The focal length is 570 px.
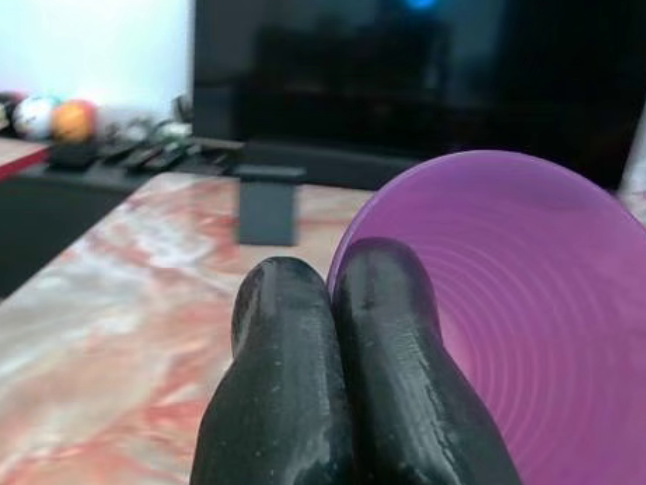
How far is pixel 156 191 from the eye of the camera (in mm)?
747

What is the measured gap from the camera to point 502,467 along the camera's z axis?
0.206ft

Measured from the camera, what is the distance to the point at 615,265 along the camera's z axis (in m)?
0.13

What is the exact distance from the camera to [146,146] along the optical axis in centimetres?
150.8

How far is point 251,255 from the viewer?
0.58 m

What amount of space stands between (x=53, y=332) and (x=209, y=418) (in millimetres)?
391

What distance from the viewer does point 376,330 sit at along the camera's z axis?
78 mm

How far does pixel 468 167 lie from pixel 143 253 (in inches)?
18.91

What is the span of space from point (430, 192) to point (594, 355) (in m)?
0.05

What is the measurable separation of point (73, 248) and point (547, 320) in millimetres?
508

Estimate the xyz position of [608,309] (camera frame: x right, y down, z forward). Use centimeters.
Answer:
(6.4, 1.5, 13.3)

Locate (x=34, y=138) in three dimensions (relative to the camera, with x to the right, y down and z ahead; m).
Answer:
(-0.792, -0.286, 1.525)

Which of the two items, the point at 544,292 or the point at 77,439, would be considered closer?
the point at 544,292

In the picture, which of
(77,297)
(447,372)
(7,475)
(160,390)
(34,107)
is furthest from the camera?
(34,107)

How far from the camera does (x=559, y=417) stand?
133 mm

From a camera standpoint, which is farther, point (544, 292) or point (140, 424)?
point (140, 424)

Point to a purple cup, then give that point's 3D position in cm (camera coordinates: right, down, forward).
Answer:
[550, 356], at (5.5, 2.8, 14.1)

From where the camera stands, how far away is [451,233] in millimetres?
142
